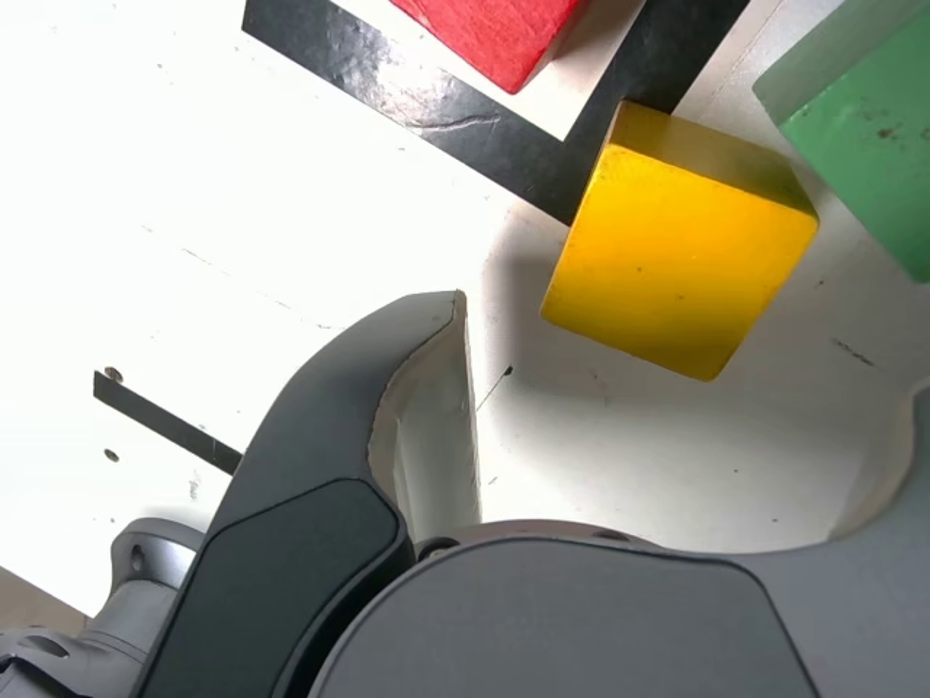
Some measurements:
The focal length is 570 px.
(1) Can you estimate how wide the yellow cube actually is?
[1] 4.0 centimetres
[2] 1.9 centimetres
[3] 8.6 centimetres
Solution: 1
